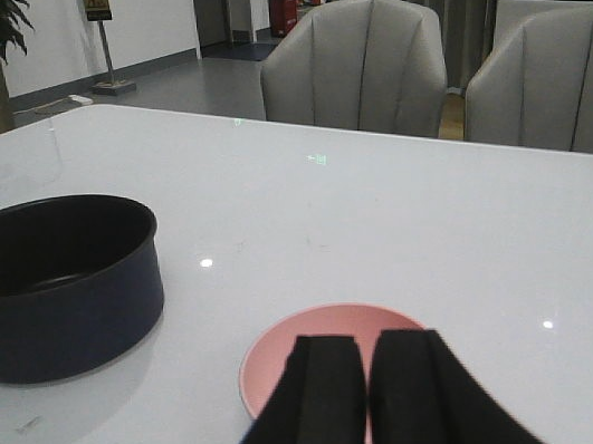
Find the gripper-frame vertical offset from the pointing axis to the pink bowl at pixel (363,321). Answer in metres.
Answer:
0.14 metres down
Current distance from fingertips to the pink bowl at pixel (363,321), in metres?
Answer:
0.29 metres
